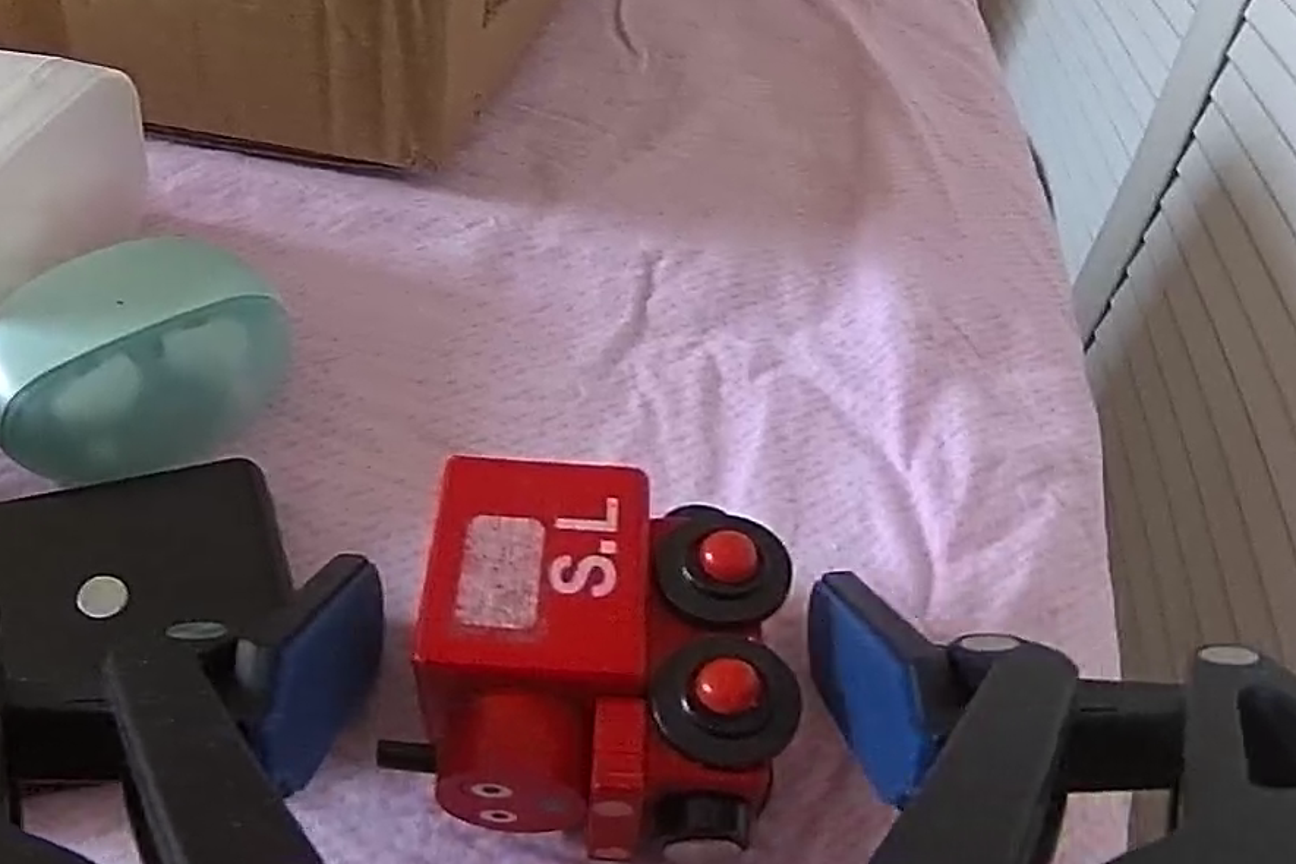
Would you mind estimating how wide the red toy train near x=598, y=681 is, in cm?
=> 4.4 cm
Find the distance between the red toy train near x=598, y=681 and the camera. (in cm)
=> 11.7 cm
